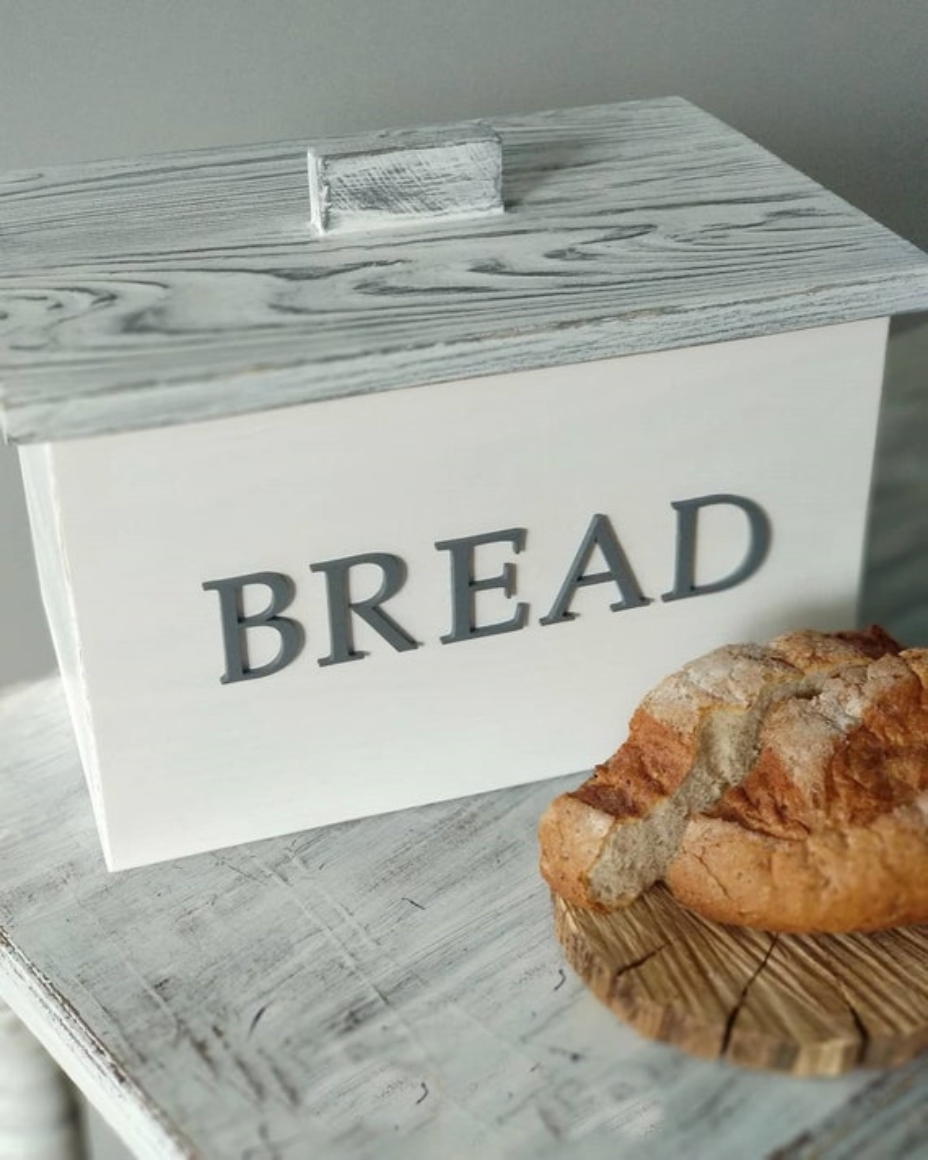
[request] What would you say the width of the raised letter at (474, 586) is (cm)? Answer in JSON.
[reply] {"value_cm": 3.2}
[request] Say the depth of the painted white wood panel at (415, 503). (in cm) Answer in JSON.
[reply] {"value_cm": 104.4}
[request] How much length does the painted white wood panel at (415, 503) have (cm)? Answer in JSON.
[reply] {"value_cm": 33.1}
